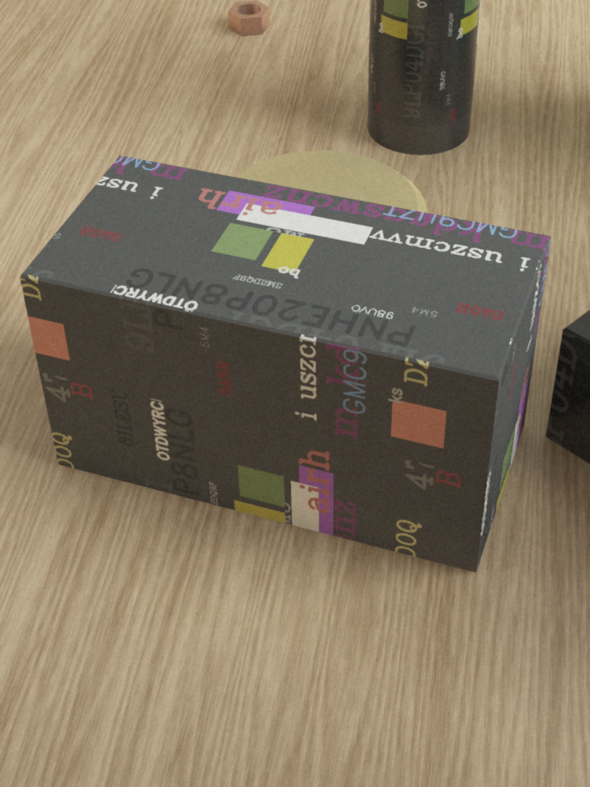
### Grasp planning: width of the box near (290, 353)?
0.108 m

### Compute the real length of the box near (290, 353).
0.169 m

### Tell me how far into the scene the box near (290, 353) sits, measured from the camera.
0.379 m

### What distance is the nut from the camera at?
0.675 m

